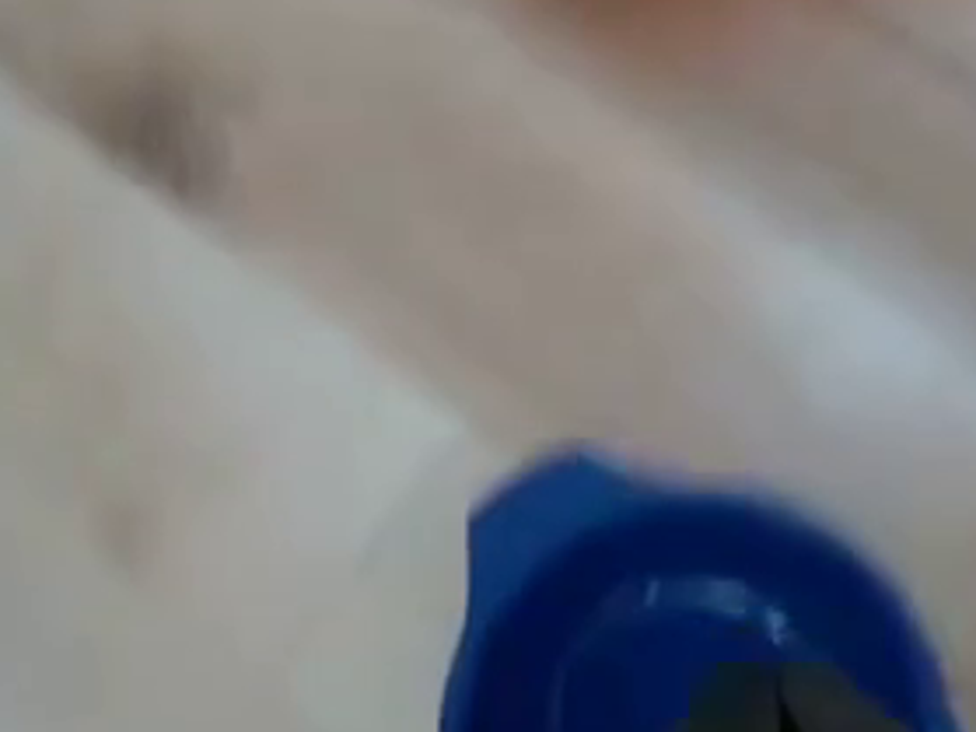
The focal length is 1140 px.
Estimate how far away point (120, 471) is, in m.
0.152
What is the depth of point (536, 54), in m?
0.153
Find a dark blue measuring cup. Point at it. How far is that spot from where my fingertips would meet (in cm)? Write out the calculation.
Where the fingertips would meet: at (763, 709), depth: about 10.9 cm
Dark blue measuring cup: at (645, 579), depth: about 14.0 cm
Ahead = object depth - fingertip depth = 14.0 - 10.9 = 3.1 cm
Right of the fingertips: about -1.1 cm
Down from the fingertips: about -1.1 cm
Distance = sqrt(ahead^2 + right^2 + down^2) = sqrt(3.1^2 + (-1.1)^2 + (-1.1)^2) = 3.5 cm
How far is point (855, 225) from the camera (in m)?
0.147
